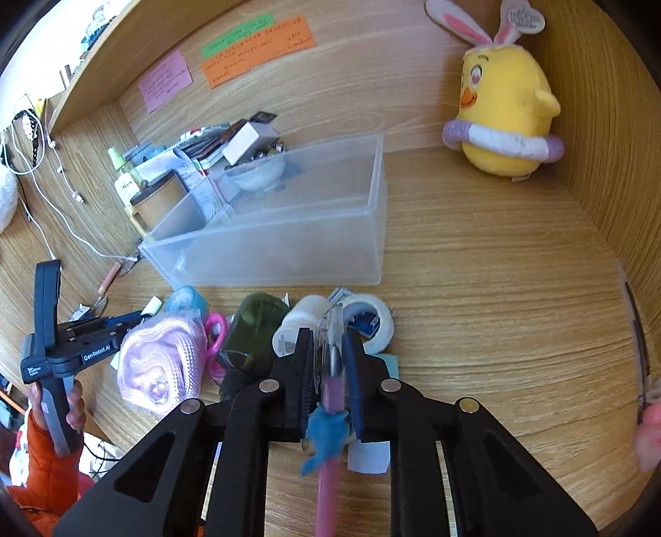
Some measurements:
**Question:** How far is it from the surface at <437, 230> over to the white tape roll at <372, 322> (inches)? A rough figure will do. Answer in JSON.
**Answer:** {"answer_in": 5}

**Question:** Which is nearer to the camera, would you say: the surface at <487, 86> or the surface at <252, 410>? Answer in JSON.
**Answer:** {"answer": "surface at <252, 410>"}

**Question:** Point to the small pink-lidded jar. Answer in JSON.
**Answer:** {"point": null}

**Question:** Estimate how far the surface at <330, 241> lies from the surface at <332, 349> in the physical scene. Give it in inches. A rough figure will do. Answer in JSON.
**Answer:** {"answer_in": 3}

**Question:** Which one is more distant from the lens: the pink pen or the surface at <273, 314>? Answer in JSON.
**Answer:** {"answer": "surface at <273, 314>"}

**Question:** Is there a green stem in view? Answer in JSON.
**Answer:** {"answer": false}

